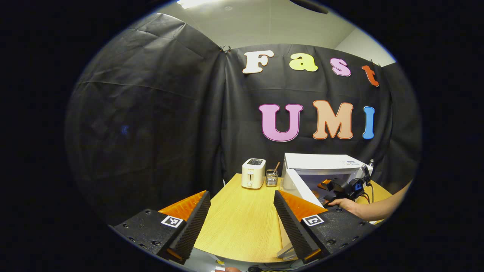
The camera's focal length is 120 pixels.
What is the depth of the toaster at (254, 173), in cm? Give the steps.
True span: about 12.7 cm
Endpoints: (241, 172), (264, 174)
Apparent span = sqrt((264 - 241)^2 + (174 - 172)^2) = 23 px
Depth = focal length * true span / apparent span = 120 * 12.7 / 23 = 66.3 cm
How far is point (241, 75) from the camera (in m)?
0.854
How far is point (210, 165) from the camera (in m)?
0.817
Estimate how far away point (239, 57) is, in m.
0.846
